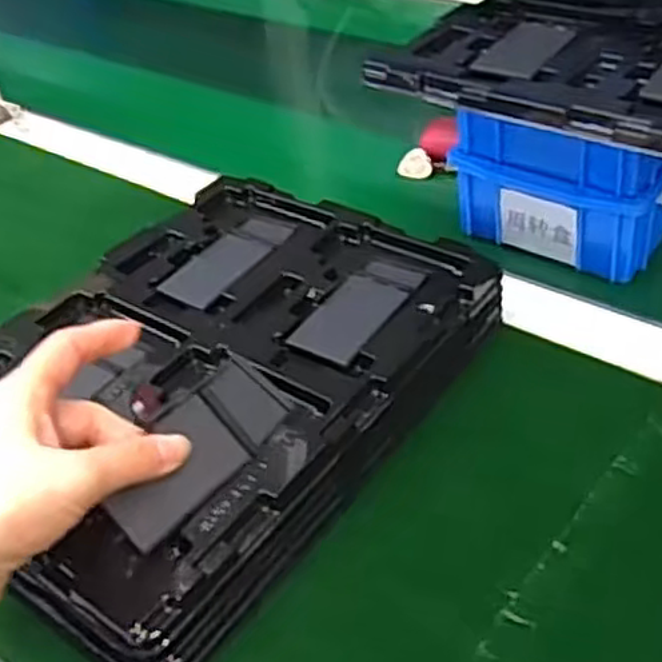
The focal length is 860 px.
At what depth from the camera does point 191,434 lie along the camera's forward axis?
1.278 ft

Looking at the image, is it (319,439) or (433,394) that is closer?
(319,439)

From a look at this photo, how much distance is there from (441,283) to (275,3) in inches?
30.90

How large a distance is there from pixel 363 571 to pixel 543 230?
0.258 m

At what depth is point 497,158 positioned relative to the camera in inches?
20.96

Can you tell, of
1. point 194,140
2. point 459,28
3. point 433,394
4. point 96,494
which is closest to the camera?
point 96,494

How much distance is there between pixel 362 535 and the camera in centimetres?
40.5

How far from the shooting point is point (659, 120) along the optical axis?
408 millimetres

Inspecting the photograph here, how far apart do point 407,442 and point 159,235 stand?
21.8 centimetres

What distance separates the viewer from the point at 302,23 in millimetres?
1122

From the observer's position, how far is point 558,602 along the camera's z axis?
0.368 metres

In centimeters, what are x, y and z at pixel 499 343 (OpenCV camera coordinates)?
(9.8, 0.7, 49.4)

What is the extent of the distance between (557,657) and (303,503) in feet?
0.404

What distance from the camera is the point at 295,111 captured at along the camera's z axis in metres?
1.194

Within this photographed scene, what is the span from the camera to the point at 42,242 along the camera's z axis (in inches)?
25.49

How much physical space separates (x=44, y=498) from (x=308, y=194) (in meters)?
0.963

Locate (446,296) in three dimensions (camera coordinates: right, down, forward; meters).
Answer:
(0.063, -0.019, 0.462)

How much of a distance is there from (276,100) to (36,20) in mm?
469

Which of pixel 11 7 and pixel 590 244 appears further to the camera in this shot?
pixel 11 7

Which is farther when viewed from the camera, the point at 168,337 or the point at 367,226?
the point at 367,226

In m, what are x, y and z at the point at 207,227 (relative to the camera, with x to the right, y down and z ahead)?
(-0.078, -0.066, 0.545)

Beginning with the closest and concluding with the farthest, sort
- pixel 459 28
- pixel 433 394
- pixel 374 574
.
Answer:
pixel 374 574, pixel 433 394, pixel 459 28

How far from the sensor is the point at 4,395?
0.346 meters
